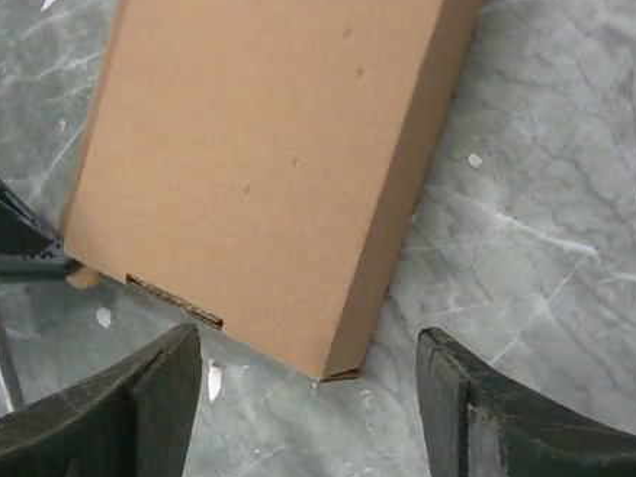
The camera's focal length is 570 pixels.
Does the surface at (359, 189) lie beyond 10 centimeters of the camera?
(A) Yes (B) No

A

I wonder if the surface at (122, 87) is further away from the camera than the surface at (366, 105).
(A) No (B) Yes

B

I'm trying to figure out if the surface at (490, 342) or the surface at (296, 432) is closer to the camera. Which?
(A) the surface at (490, 342) (B) the surface at (296, 432)

A

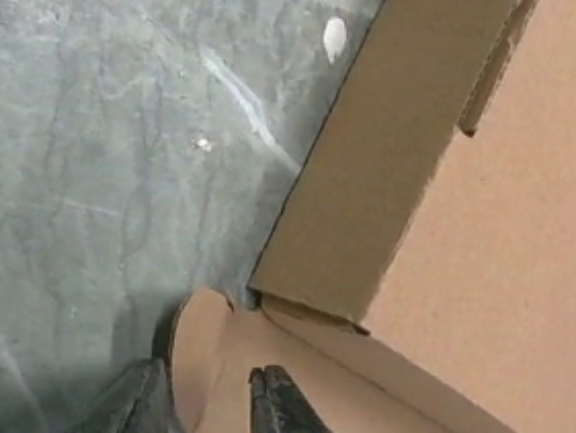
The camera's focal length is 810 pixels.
Does the surface at (44, 68) lie beyond 6.9 centimeters of the camera?
(A) Yes (B) No

A

I wonder if the surface at (316, 136) is further away from the camera than the surface at (13, 239).
(A) Yes (B) No

A

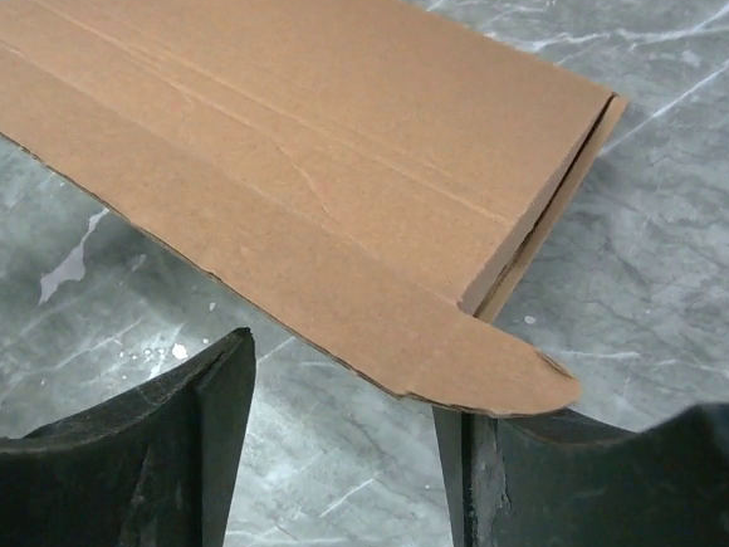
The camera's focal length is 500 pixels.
Does the surface at (294, 283) lie beyond 7 centimeters of the camera?
(A) No (B) Yes

B

I wonder if the surface at (602, 50) is further away from the camera than the surface at (1, 84).
(A) No (B) Yes

B

